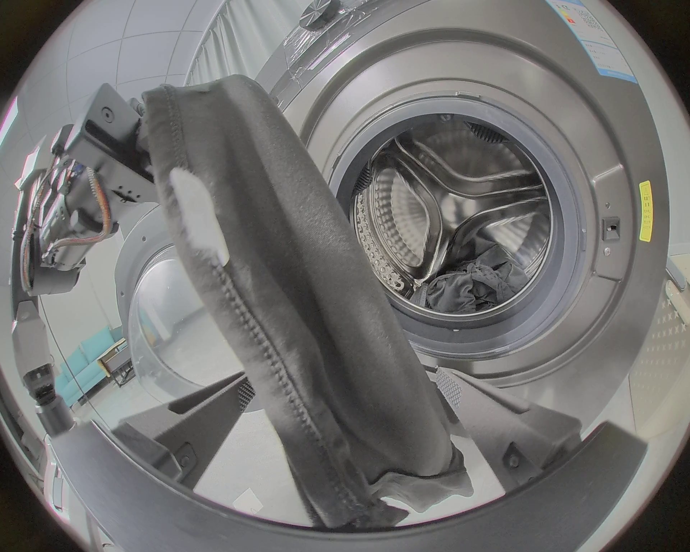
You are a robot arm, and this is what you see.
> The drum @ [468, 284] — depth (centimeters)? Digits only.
32
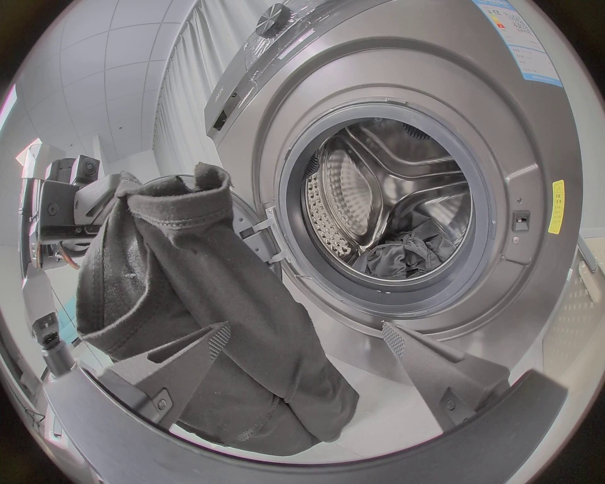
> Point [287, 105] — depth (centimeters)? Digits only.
20
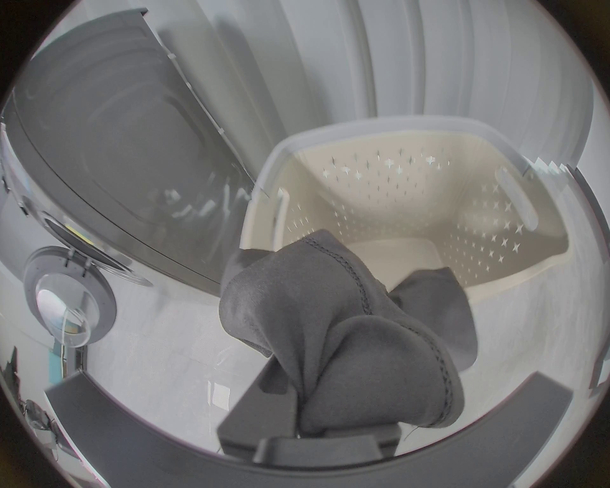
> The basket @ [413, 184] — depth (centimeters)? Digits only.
29
